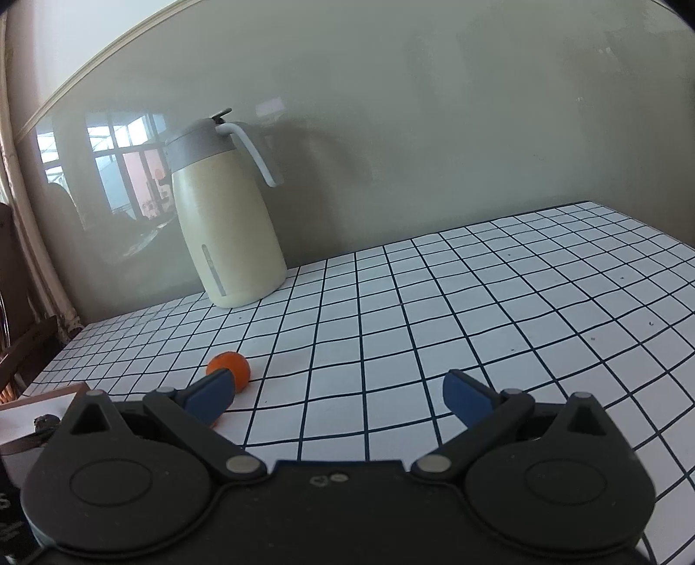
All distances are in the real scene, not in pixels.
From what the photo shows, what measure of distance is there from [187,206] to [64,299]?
546 millimetres

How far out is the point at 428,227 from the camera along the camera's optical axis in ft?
1.771

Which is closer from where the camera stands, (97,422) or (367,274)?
(97,422)

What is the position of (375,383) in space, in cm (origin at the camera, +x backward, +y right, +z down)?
(-25.4, 2.8, 7.1)

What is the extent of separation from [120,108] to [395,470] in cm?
71.3

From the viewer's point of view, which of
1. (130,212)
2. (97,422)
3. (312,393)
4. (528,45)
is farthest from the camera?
(130,212)

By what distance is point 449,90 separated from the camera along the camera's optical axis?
437 mm

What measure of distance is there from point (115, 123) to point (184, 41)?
21.1 cm

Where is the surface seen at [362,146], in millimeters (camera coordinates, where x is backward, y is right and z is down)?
(-487, 35, -240)

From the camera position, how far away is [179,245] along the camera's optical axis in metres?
0.568

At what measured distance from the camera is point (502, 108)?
1.446 feet

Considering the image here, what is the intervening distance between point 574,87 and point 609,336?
0.523 m

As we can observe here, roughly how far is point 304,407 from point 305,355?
0.073 m

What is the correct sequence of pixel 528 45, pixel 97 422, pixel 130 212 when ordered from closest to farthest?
pixel 97 422
pixel 528 45
pixel 130 212

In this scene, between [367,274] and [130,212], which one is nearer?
[367,274]

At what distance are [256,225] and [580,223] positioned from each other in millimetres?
497

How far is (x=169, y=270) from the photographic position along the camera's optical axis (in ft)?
1.933

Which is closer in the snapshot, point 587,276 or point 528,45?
point 587,276

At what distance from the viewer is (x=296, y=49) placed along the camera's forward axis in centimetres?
41.6

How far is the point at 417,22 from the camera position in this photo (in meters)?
0.385

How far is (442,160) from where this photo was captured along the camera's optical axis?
49.0 cm

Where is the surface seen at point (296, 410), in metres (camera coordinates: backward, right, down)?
(-0.248, -0.036, 0.093)

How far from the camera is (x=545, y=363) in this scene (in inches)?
8.28
